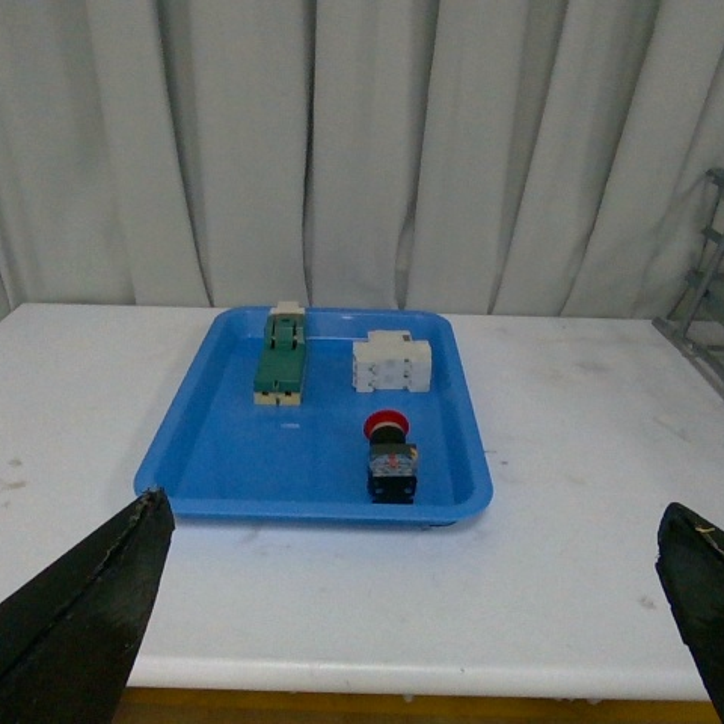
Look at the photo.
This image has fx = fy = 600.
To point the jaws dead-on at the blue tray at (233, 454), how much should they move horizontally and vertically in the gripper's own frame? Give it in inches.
left by 4.3 in, down by 9.8 in

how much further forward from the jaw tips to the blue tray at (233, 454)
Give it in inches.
13.1 in

